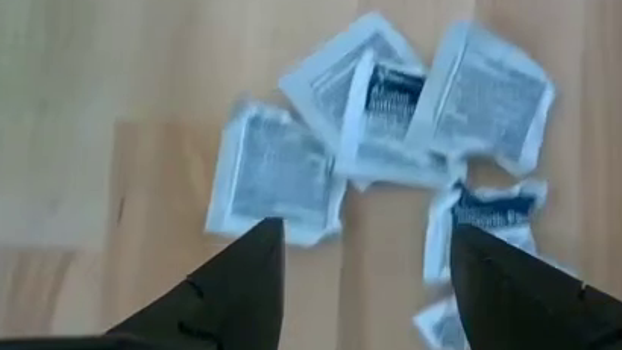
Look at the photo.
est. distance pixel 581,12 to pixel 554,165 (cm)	6.4
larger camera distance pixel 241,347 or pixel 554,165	pixel 554,165
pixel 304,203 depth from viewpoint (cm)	18.6
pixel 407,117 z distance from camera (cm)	18.3
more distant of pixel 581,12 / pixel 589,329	pixel 581,12
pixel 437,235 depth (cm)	18.4
